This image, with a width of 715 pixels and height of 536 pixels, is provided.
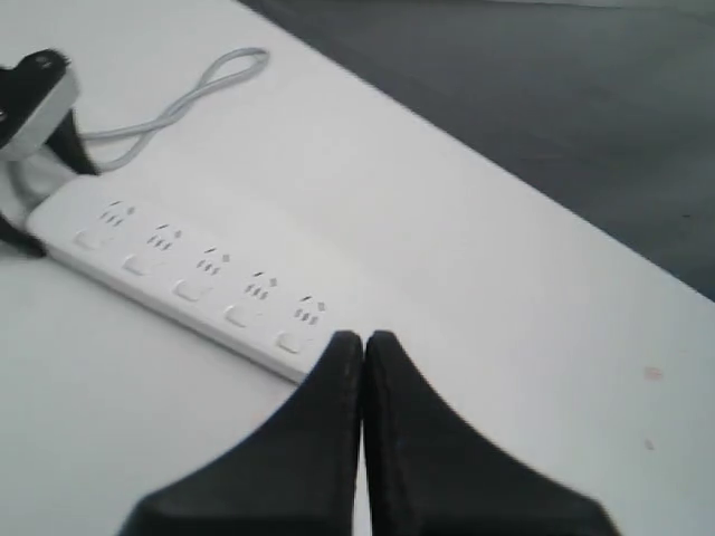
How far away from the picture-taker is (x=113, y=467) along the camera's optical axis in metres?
0.362

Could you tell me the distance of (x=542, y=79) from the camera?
80.3 centimetres

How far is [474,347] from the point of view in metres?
0.480

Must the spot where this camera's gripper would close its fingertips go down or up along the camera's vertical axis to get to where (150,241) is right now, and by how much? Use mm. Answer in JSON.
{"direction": "up", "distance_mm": 37}

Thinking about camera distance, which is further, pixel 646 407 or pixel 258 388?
pixel 646 407

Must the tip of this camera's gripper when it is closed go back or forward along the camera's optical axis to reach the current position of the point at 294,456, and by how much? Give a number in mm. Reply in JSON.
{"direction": "back", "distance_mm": 52}

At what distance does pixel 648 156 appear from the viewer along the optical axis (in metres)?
0.810

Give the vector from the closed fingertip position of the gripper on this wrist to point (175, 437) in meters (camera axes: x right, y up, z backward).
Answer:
(-0.125, -0.098, -0.260)

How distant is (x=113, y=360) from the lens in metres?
0.401

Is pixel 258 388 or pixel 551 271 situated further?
pixel 551 271

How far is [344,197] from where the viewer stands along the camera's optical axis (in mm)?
548

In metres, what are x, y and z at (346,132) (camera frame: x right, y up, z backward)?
(-0.010, 0.125, -0.605)

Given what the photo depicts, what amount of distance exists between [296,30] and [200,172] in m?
0.508

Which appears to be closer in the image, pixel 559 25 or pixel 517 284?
pixel 517 284

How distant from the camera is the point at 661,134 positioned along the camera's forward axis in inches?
30.74

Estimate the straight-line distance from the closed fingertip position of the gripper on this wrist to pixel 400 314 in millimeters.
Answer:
365

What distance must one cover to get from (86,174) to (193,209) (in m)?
0.089

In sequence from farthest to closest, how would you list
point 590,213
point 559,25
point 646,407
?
point 590,213
point 559,25
point 646,407

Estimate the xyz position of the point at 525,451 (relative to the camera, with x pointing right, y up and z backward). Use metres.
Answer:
(0.133, -0.162, -0.436)

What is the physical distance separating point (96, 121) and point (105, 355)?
0.805 ft

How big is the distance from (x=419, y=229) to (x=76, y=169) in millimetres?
307

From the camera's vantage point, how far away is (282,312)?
1.382 feet

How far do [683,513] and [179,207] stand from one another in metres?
0.486

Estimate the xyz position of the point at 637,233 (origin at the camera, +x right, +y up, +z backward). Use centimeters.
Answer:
(45.5, 1.9, -90.0)

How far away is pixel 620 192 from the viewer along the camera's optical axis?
867mm

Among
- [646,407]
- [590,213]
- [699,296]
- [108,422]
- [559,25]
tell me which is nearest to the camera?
[108,422]

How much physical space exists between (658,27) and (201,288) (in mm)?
643
